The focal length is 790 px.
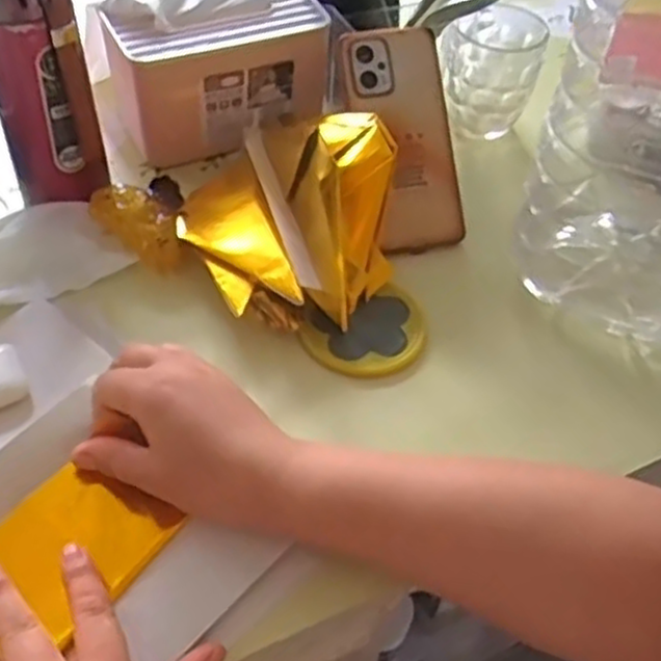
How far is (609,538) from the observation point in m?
0.362

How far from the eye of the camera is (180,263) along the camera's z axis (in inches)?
21.97

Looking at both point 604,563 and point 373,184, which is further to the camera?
point 373,184

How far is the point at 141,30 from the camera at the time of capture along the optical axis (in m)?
0.592

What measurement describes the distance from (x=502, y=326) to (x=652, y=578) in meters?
0.216

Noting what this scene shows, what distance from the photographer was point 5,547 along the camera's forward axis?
16.23 inches

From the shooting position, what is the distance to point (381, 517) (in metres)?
0.388

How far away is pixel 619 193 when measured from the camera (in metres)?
0.629

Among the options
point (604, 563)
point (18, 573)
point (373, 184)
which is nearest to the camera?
point (604, 563)

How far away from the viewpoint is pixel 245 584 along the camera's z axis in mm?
413

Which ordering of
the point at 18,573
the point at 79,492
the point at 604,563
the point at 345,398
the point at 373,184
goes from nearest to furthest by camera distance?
the point at 604,563, the point at 18,573, the point at 79,492, the point at 345,398, the point at 373,184

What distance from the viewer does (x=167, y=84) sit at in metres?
0.579

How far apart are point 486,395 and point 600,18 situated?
0.233 m

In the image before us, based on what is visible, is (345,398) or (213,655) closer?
(213,655)

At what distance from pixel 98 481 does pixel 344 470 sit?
14.6 cm

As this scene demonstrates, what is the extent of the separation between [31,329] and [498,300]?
0.318m

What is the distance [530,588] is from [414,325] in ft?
0.669

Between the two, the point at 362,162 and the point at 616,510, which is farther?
the point at 362,162

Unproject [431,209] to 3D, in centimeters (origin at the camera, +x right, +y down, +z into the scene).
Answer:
(7.4, -9.0, 58.0)

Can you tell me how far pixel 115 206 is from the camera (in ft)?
1.842

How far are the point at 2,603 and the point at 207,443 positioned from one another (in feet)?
0.403

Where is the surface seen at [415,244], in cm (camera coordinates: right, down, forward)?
(6.2, -6.4, 58.3)

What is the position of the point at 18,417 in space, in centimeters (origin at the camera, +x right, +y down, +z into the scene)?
(-18.9, 5.2, 47.3)
